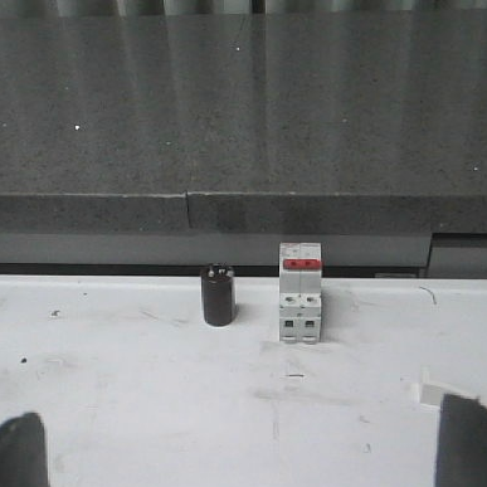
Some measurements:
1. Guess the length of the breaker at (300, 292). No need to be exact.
86 millimetres
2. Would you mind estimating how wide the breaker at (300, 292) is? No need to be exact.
36 millimetres
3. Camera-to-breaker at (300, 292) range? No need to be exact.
531 millimetres
